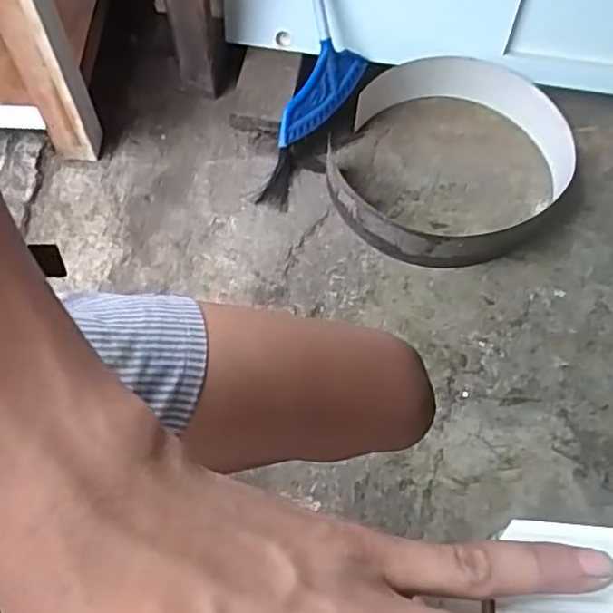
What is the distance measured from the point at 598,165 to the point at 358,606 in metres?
1.283

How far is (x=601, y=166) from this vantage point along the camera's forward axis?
4.164ft

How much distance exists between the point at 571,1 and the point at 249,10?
61.1cm

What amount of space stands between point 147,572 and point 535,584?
117 mm

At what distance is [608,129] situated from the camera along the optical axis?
52.30 inches

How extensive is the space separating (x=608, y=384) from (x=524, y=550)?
3.195 ft

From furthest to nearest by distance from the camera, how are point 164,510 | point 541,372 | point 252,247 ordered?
point 252,247 → point 541,372 → point 164,510

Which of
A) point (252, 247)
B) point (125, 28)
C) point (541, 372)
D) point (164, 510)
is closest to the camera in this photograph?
point (164, 510)

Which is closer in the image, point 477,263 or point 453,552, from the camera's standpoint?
point 453,552

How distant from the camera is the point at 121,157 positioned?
1.285 metres

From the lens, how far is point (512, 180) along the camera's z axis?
125.3cm

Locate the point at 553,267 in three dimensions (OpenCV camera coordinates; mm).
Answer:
(450, -72, 1171)

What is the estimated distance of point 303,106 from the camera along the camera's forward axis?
1.218m

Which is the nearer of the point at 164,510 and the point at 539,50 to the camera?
the point at 164,510

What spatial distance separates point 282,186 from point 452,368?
0.493 meters

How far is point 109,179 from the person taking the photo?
1.258 metres

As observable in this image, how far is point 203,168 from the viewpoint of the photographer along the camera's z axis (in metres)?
1.283

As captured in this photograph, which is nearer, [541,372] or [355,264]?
[541,372]

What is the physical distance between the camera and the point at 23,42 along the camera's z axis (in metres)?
1.004

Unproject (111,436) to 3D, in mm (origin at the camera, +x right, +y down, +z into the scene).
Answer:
(-52, 35, 173)

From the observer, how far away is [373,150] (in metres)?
1.298

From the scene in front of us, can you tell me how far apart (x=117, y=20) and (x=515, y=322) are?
1112mm

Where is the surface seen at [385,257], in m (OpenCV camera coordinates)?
(0.146, -0.091, 1.183)
